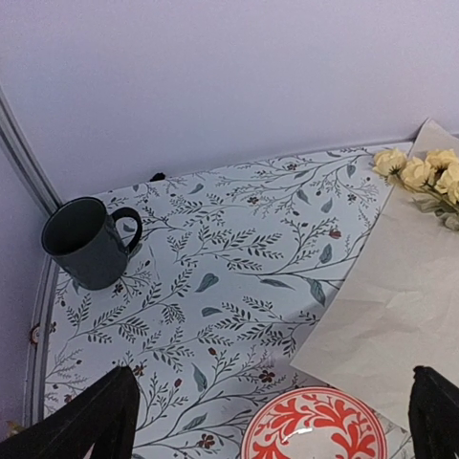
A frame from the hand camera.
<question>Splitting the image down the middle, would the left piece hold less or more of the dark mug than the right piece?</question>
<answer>more</answer>
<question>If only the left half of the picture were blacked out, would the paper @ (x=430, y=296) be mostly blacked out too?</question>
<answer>no</answer>
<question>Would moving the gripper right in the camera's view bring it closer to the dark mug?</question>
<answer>no</answer>
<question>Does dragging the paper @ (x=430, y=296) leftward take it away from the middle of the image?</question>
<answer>no</answer>
